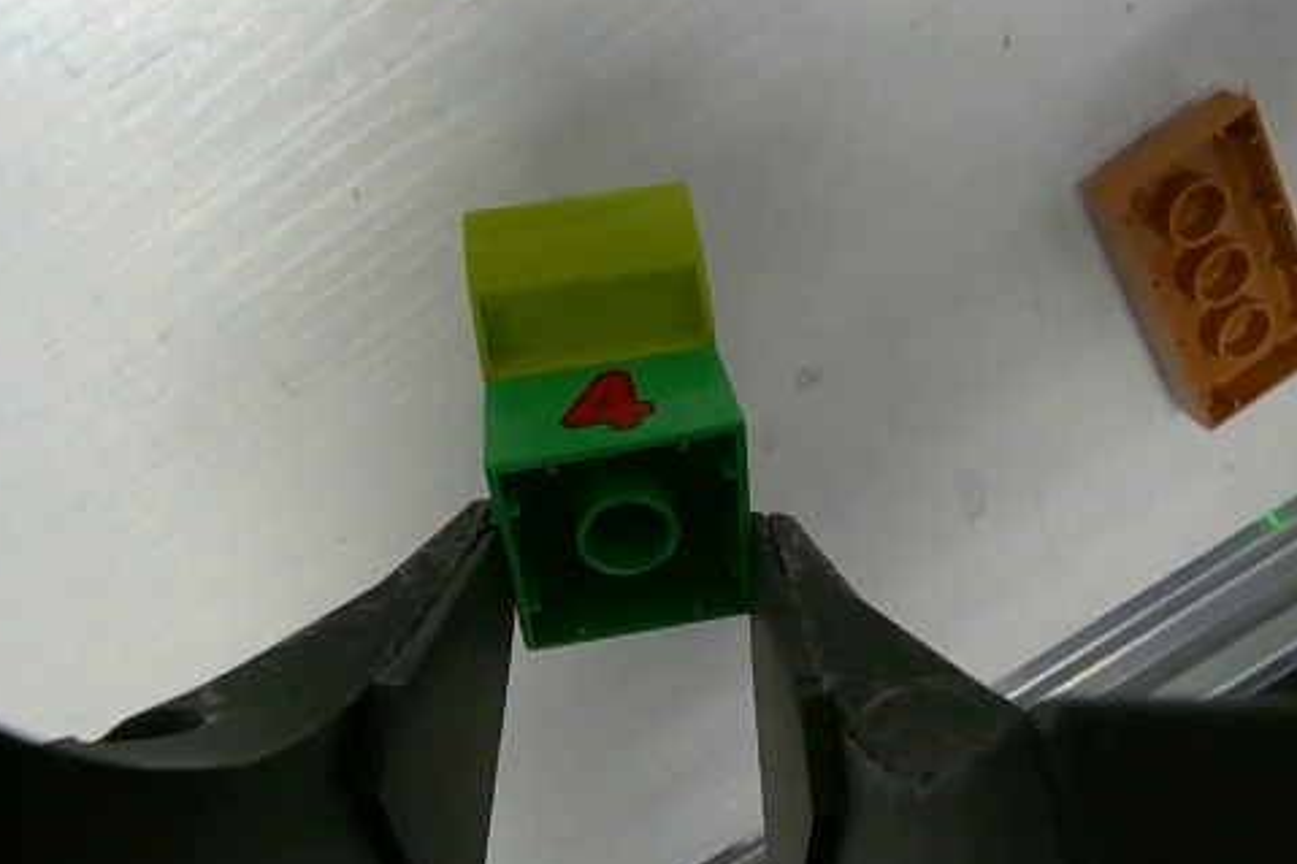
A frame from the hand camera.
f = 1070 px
The green lego located at (613, 415) — how wide is it in reality? In inches, please.
1.2 inches
How long would the green lego located at (613, 415) be if I held it up to a ruler? In inches, please.
2.3 inches
How wide is the yellow-green lego located at (588, 280) where the fingers would close on it? In inches, please.
1.2 inches
Do you know how wide the orange lego located at (1195, 220) is? In inches, please.
1.3 inches
From the green brick located at (624, 510), how far is the orange lego located at (1195, 220)? In inches, please.
5.3 inches
